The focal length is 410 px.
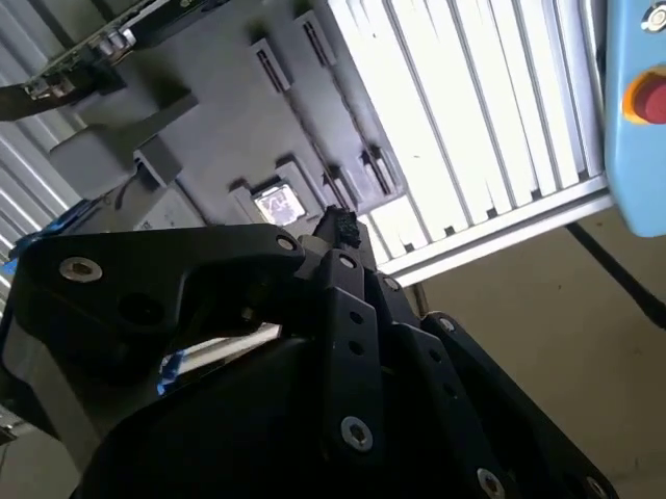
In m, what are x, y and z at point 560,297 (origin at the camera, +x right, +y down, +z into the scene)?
(0.790, 0.170, 1.413)

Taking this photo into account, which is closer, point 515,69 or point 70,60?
point 70,60

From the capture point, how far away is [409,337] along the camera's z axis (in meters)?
0.094

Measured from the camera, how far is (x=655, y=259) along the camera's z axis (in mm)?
1278

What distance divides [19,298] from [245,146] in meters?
0.280

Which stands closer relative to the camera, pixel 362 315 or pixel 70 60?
pixel 362 315

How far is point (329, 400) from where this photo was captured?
66mm

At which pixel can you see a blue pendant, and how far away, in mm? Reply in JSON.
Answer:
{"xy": [635, 104], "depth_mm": 281}

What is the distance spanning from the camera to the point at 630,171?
1.026 feet

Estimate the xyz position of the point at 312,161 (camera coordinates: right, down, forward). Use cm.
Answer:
(-1.6, -7.1, 33.7)

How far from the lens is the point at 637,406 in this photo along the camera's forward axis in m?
1.730

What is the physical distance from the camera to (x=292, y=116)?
1.044 feet

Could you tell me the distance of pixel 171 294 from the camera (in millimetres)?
75

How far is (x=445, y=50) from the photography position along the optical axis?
0.982 feet

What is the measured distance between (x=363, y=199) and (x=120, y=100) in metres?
0.206

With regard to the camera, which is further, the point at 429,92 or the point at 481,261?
the point at 481,261

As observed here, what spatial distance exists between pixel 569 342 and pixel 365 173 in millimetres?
1517

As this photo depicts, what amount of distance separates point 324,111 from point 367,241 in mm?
197
